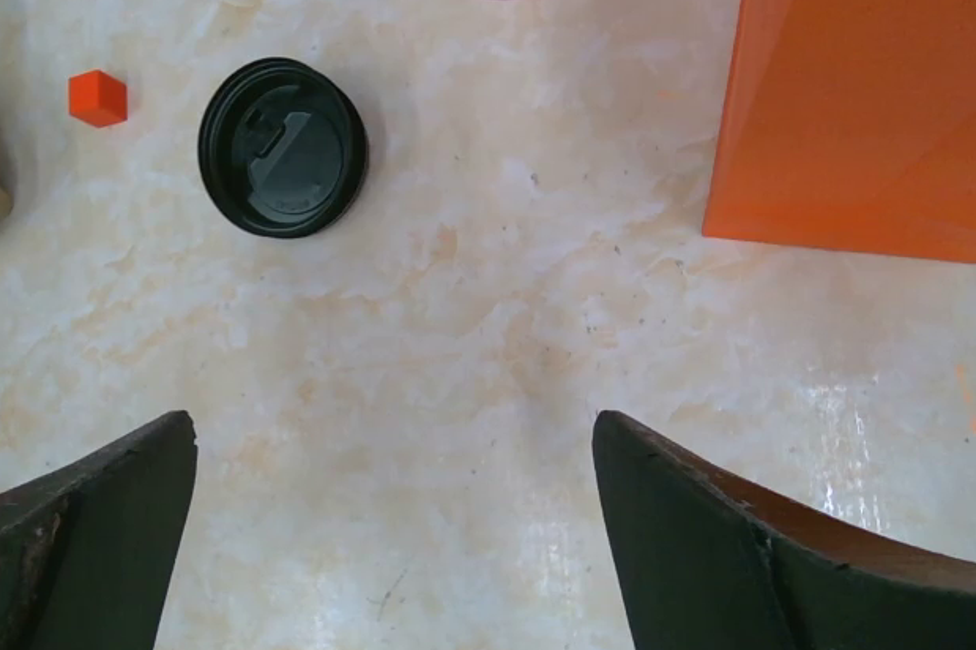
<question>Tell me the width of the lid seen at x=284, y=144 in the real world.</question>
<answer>The lid seen at x=284, y=144: about 9.8 centimetres.</answer>
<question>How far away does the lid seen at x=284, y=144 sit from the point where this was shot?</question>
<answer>Its depth is about 37.3 centimetres.</answer>
